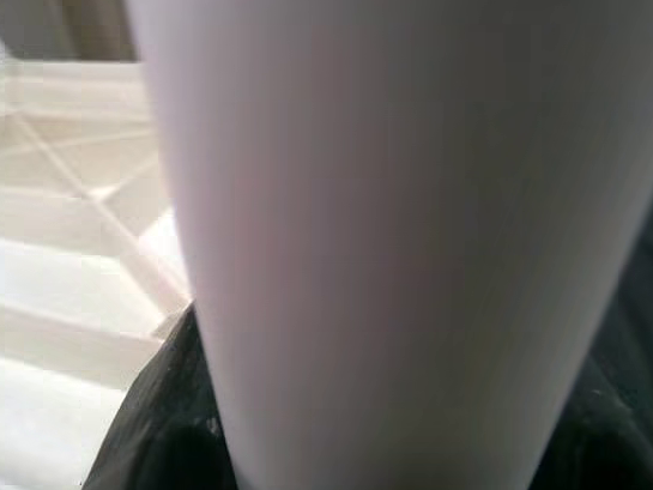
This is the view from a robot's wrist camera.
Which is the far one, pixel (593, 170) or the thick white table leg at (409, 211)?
pixel (593, 170)

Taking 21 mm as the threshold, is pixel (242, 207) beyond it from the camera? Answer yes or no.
Yes

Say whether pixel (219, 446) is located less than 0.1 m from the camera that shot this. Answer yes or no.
Yes

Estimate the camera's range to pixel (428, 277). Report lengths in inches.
2.1 in or so.

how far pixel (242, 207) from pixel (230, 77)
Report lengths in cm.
Approximately 1.4 cm.

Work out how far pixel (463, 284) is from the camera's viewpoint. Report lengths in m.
0.054 m or so.

